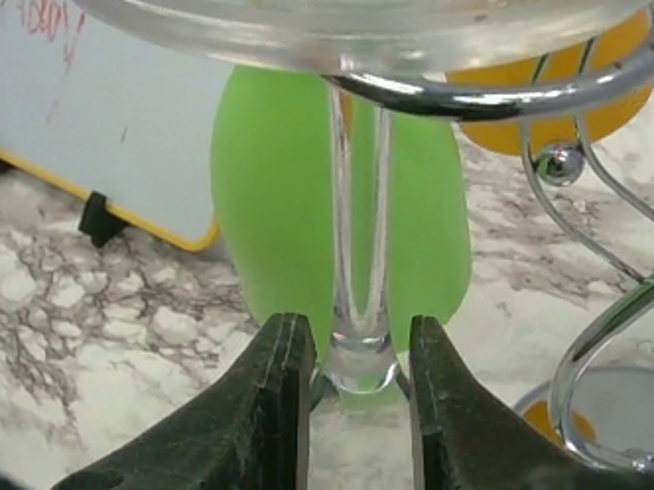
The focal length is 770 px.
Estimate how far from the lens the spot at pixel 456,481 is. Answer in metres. 0.071 m
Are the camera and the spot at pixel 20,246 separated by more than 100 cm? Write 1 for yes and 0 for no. 0
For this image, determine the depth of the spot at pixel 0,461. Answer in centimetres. 46.4 cm
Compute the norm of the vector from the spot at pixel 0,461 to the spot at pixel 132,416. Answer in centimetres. 7.9 cm
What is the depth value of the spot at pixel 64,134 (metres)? 0.591 m
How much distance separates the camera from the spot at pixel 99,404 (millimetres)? 478 mm
